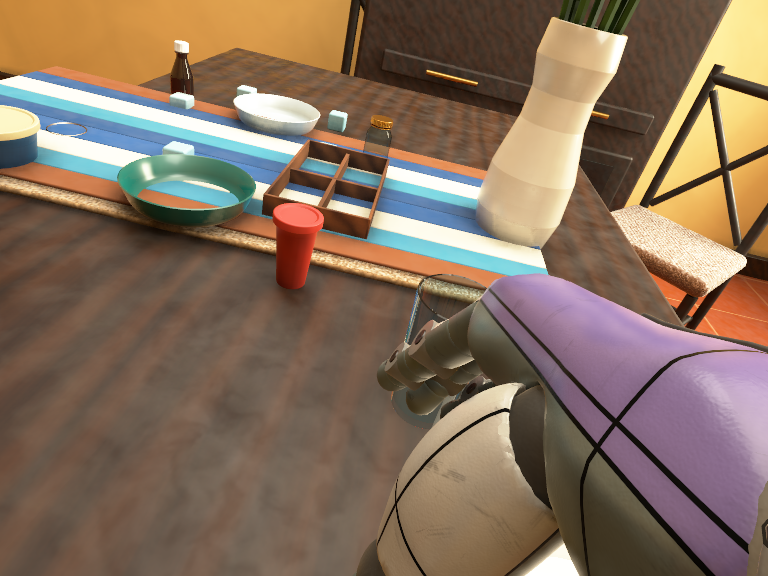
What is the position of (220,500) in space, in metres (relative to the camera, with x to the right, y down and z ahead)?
(-0.111, 0.145, 0.340)

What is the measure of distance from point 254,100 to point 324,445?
0.79 m

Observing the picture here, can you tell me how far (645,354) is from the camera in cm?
7.2

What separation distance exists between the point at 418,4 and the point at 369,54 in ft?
0.82

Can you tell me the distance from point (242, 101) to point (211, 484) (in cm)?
79.5

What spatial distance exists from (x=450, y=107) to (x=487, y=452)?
1.46 m

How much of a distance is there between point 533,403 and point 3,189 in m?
0.70

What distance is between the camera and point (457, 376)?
0.20 metres

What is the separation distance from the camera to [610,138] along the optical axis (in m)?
2.00

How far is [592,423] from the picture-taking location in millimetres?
69

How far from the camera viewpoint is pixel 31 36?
8.752 ft

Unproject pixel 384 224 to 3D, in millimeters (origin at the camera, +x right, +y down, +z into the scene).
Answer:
(1, -89, 696)

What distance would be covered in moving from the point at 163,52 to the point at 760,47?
2939 millimetres

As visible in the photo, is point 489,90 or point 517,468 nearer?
point 517,468

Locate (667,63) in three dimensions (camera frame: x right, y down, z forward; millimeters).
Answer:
(1043, -826, 1838)

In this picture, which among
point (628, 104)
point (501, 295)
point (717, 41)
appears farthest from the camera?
point (717, 41)

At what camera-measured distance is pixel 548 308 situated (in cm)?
10.3

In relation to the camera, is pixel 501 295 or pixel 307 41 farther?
pixel 307 41

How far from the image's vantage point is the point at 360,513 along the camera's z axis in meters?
0.35

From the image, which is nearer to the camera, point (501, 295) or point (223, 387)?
point (501, 295)

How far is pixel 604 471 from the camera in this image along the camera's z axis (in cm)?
6.4

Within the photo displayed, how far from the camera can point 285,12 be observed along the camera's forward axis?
2.47 m

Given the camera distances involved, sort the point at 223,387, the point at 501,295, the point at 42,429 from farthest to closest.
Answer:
the point at 223,387 → the point at 42,429 → the point at 501,295
